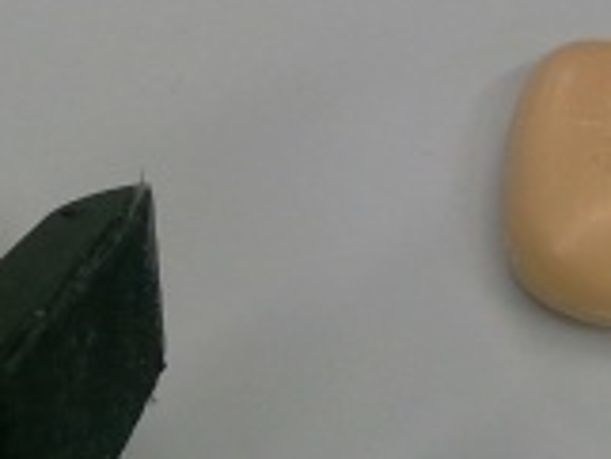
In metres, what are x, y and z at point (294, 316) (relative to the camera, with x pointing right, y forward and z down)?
(-0.002, 0.212, 0.022)

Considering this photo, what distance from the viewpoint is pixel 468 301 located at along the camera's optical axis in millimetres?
212

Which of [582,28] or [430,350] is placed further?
[582,28]

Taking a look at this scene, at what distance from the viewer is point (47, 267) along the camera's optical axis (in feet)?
0.263

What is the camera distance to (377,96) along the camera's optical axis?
252mm

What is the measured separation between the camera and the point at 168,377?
204 millimetres

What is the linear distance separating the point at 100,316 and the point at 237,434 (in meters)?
0.119

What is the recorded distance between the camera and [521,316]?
0.209 metres

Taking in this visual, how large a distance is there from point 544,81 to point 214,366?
0.388 feet

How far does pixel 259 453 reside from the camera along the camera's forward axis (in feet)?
0.633

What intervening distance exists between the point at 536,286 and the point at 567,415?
0.103 feet

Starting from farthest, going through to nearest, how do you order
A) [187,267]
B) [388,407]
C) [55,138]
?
[55,138] > [187,267] > [388,407]

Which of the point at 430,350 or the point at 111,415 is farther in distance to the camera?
the point at 430,350

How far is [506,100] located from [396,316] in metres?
0.083

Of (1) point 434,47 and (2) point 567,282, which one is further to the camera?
(1) point 434,47

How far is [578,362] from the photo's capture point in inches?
7.95

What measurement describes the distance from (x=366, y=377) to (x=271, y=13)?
5.22 inches

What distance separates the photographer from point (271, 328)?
0.691 feet

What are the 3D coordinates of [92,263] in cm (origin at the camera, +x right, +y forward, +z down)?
(-2.0, 8.2, 0.3)

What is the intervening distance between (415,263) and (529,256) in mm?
31

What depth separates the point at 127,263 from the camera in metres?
0.089

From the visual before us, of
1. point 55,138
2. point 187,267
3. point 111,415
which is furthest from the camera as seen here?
point 55,138

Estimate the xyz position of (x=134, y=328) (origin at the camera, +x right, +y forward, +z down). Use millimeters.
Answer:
(-18, 91, 10)
